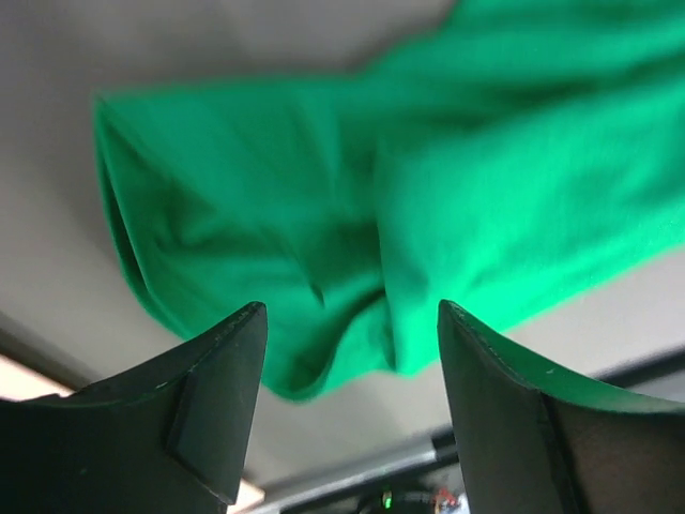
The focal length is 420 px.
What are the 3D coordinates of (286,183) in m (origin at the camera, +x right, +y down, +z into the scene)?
(-0.022, -0.026, 0.148)

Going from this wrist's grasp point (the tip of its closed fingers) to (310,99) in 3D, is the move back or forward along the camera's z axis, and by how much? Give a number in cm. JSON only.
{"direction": "back", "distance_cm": 2.3}

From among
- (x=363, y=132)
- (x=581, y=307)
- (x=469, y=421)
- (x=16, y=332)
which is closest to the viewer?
(x=469, y=421)

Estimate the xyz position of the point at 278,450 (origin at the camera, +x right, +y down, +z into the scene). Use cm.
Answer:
(-4.9, 13.7, 29.7)

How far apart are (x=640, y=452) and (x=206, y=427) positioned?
0.258 feet

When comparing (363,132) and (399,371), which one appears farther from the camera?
(399,371)

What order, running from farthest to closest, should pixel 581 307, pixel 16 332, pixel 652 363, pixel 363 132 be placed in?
pixel 652 363
pixel 581 307
pixel 16 332
pixel 363 132

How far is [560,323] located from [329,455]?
0.626ft

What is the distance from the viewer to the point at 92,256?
0.545ft

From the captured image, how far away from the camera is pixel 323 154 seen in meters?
0.14

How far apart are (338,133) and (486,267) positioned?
0.275 feet

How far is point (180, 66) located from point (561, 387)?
0.13 m

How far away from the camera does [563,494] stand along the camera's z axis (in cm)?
6.5

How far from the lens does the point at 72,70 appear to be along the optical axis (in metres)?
0.12

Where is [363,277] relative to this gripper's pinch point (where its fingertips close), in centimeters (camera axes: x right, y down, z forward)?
(0.6, -1.0, 3.3)

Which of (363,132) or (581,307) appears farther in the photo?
(581,307)

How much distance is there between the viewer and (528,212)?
15.4cm

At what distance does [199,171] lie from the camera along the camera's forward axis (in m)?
0.13

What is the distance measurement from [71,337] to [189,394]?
0.493 ft

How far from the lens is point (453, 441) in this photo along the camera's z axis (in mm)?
335

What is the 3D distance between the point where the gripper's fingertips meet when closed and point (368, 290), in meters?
0.04

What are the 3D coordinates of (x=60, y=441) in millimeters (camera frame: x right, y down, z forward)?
(-35, 22, 50)

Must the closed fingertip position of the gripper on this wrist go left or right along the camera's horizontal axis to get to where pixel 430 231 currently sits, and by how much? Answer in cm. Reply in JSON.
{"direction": "right", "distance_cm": 2.9}

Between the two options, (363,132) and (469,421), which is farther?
(363,132)

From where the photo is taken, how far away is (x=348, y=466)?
1.098 feet

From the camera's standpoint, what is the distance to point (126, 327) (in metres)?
0.20
